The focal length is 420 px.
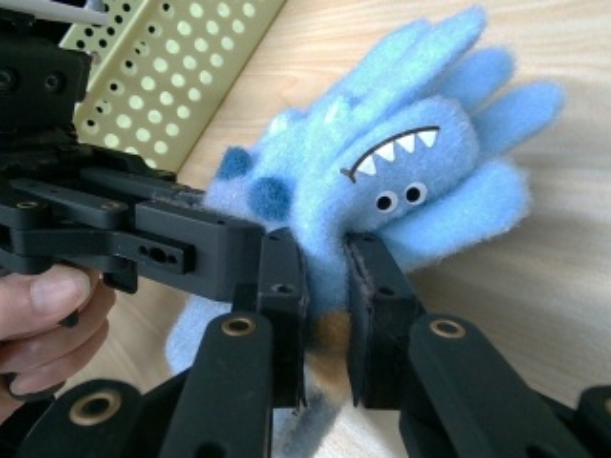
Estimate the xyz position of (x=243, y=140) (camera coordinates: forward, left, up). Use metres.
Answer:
(0.268, 0.041, 0.058)

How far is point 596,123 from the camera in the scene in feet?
0.466

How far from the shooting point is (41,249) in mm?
113

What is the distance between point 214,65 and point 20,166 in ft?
0.612

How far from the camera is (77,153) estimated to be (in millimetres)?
164

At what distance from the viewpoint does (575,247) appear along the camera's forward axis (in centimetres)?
13.0

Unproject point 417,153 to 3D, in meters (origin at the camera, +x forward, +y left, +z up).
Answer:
(0.088, -0.023, 0.016)

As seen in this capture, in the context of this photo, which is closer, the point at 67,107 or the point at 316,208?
the point at 316,208

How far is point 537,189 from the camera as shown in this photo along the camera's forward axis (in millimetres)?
144

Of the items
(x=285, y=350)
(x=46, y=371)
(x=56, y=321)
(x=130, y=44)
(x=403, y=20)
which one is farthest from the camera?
(x=130, y=44)

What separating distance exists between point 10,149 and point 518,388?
173 millimetres

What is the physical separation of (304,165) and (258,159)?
0.051 ft

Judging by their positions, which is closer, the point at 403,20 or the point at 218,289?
the point at 218,289

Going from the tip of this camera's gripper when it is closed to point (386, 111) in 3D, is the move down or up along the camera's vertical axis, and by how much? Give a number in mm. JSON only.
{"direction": "up", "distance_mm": 31}

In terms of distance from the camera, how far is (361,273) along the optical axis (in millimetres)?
82

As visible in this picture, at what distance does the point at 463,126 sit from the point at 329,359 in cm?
5.6

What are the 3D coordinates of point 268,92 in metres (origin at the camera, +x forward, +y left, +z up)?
(0.276, 0.025, 0.091)

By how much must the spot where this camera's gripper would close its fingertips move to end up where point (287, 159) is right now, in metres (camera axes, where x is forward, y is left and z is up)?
(0.005, 0.006, 0.026)

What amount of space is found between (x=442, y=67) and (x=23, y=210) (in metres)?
0.113

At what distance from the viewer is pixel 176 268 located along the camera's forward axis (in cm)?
11.4

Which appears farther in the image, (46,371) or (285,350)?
(46,371)

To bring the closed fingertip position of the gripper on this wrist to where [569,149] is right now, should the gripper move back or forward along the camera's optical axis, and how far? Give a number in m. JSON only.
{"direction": "forward", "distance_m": 0.031}

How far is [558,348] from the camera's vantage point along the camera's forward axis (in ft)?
0.397

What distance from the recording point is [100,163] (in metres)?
0.173

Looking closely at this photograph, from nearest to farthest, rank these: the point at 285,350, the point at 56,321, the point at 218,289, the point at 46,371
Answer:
1. the point at 285,350
2. the point at 218,289
3. the point at 56,321
4. the point at 46,371

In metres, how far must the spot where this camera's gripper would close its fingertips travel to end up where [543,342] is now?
0.073

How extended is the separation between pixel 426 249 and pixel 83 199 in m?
0.100
